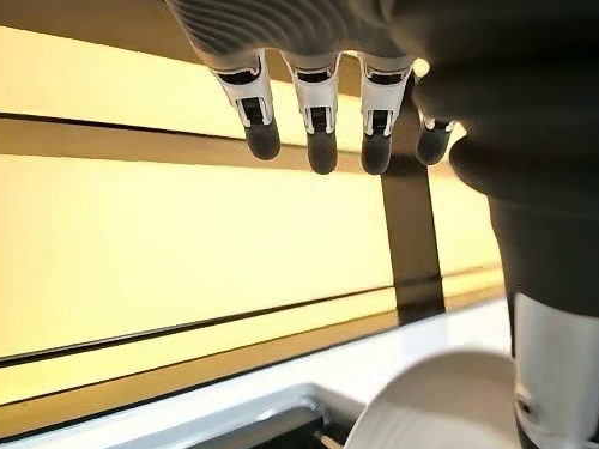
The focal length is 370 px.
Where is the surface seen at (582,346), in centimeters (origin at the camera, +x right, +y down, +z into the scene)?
(5.3, 2.3, 6.5)

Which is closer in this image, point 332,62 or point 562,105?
point 562,105

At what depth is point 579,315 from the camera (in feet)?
0.207

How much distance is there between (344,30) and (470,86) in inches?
1.48

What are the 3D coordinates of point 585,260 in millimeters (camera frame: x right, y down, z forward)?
(48, 6, 58)

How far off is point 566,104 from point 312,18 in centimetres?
5.3

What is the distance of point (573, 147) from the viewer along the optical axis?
0.167 feet

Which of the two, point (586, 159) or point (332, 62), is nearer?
point (586, 159)

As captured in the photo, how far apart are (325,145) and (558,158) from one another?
127 millimetres

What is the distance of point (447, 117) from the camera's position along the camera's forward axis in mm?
65

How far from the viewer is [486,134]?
2.34 inches

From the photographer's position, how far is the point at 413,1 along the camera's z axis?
5.5 cm

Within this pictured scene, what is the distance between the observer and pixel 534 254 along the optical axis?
0.063 m

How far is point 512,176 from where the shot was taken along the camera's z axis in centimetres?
5.9

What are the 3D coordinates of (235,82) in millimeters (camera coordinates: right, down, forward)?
(-21, -47, 128)

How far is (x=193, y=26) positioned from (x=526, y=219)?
0.273ft

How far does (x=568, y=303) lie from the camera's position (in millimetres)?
64

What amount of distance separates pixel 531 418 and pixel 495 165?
62 millimetres

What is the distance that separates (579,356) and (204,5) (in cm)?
10.3

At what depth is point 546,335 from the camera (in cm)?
6.9
